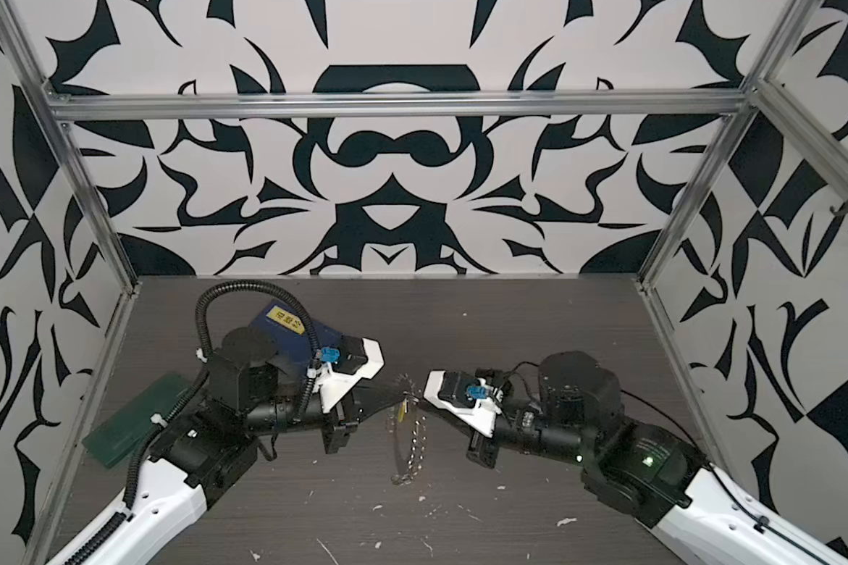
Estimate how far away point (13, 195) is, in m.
0.884
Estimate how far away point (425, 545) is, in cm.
86.4
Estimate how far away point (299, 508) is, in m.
0.902
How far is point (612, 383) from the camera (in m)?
0.493
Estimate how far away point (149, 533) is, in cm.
46.7
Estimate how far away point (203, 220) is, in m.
1.143
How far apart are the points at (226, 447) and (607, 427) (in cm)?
36.4
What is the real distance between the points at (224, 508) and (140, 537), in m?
0.455
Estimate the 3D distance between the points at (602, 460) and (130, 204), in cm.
100.4
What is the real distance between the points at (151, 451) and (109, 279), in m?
0.848
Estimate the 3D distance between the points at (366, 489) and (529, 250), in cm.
64.6
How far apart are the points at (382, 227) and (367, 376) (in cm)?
67.0
